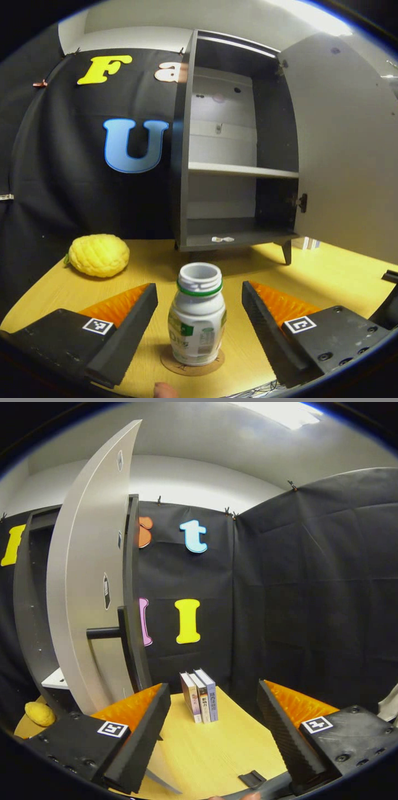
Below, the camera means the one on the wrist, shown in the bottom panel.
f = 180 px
**Question:** Depth reading at the point at [259, 644]? (in meters) Reply in plain English.
**Answer:** The distance from the camera to the point at [259, 644] is 0.987 m.

**Question:** Would you say the point at [197, 516] is behind the point at [282, 655], depth-wise, from the camera's view? Yes or no?
**Answer:** yes

**Question:** Is the point at [249, 500] more than 3 m from where the picture was taken? Yes or no?
**Answer:** no

**Question:** Depth-wise, which is further back, the point at [350, 522] or the point at [196, 651]? Reply in plain English.
**Answer:** Seen from the camera, of the point at [350, 522] and the point at [196, 651] the further one is the point at [196, 651].

**Question:** What's the depth of the point at [180, 604] in this frame? (in meters) Reply in plain English.
**Answer:** The point at [180, 604] has a depth from the camera of 1.054 m.

**Question:** What's the spatial distance between the point at [350, 522] and the point at [282, 655]? (in meters) Reply in plain English.
**Answer:** The direct distance between the point at [350, 522] and the point at [282, 655] works out to 0.809 m.

**Question:** Estimate the true distance between the point at [249, 500] and the point at [259, 644]. (in meters) Reply in plain English.
**Answer:** The Euclidean distance from the point at [249, 500] to the point at [259, 644] measures 1.464 m.

